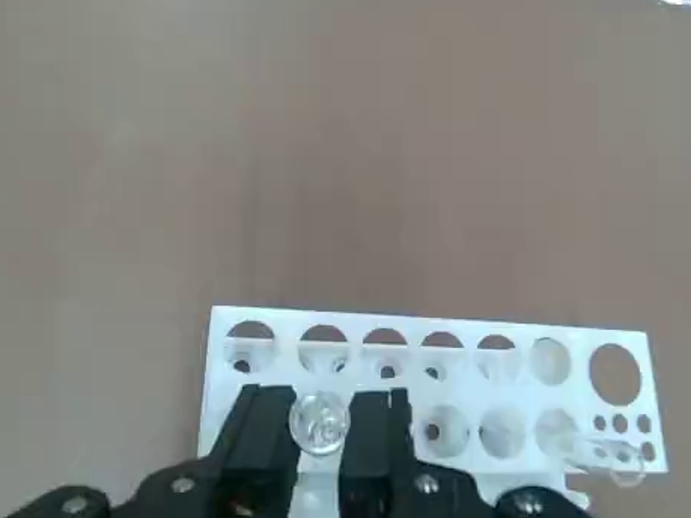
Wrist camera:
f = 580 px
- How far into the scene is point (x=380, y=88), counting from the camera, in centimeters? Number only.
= 41.8
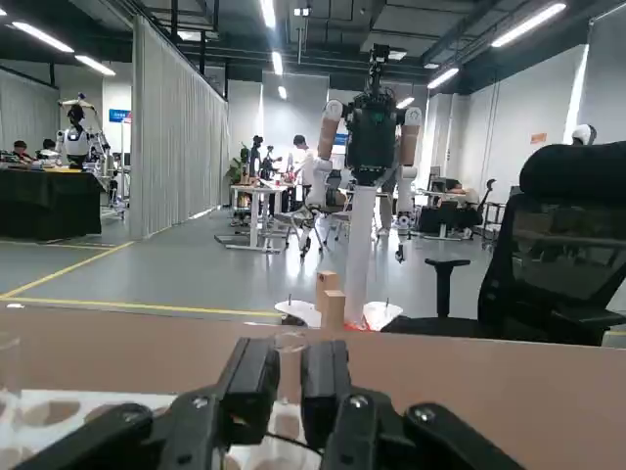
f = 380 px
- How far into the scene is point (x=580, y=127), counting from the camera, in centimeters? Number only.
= 334.9
